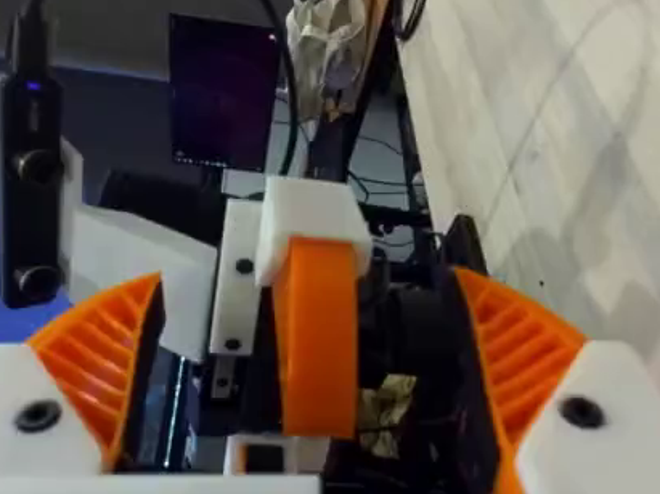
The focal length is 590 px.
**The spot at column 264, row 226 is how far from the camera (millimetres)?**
Maybe 215 millimetres.

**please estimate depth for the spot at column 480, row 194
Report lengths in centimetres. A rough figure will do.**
That's 46 centimetres.

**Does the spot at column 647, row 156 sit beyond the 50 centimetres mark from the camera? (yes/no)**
no

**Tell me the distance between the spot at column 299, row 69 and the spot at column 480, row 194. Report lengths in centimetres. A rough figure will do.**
That's roughly 101 centimetres.

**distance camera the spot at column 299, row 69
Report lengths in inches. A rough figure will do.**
Somewhere near 54 inches.

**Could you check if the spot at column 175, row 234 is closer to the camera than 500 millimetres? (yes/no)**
yes

